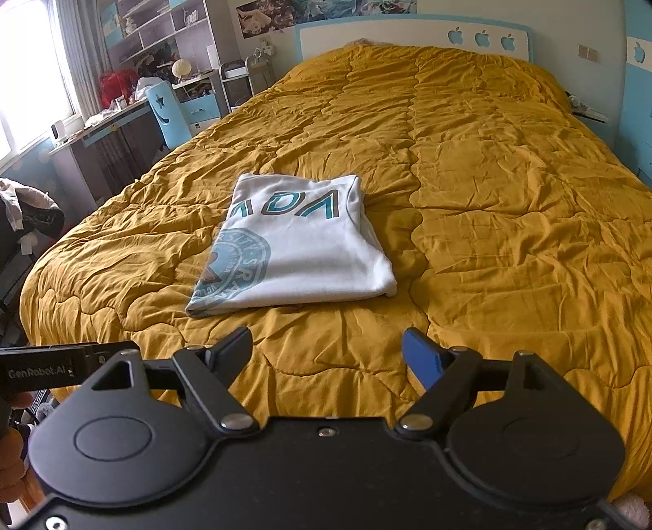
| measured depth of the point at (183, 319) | 313 mm |
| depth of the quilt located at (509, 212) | 428 mm |
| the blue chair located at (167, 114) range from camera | 1126 mm |
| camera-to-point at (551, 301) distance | 272 mm |
